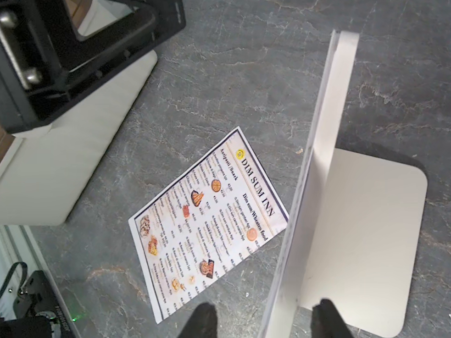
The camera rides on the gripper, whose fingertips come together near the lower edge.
(1) What lateral offset separates the paper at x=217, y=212 from the gripper's fingertips (m)? Tell me briefly.
Solution: 0.061 m to the left, more or less.
(2) What's the approach distance from the fingertips to the paper (m)? Tell me briefly.
Solution: Still 0.252 m.
